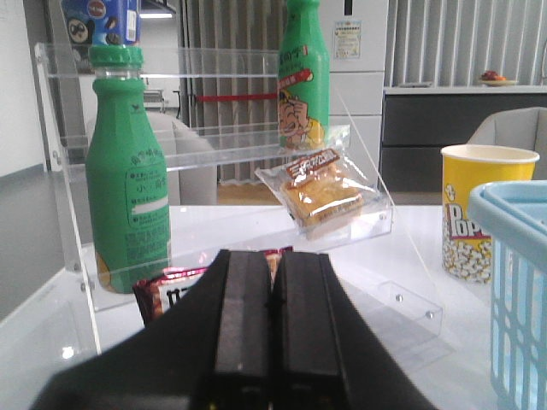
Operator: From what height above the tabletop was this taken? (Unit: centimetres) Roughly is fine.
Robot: 28 centimetres
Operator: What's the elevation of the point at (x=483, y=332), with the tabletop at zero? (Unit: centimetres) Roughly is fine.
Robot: 0 centimetres
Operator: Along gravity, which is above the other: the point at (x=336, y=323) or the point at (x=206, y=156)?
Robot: The point at (x=336, y=323)
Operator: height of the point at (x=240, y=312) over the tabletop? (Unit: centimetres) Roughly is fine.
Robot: 24 centimetres
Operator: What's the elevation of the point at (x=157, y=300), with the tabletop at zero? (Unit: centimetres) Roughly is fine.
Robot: 12 centimetres
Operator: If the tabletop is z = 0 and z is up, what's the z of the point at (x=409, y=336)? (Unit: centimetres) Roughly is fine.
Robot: 0 centimetres
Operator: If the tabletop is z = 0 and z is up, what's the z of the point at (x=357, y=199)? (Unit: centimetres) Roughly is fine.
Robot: 15 centimetres
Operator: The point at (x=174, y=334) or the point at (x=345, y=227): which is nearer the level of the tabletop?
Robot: The point at (x=345, y=227)
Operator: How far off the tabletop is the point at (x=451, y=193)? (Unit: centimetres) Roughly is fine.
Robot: 13 centimetres
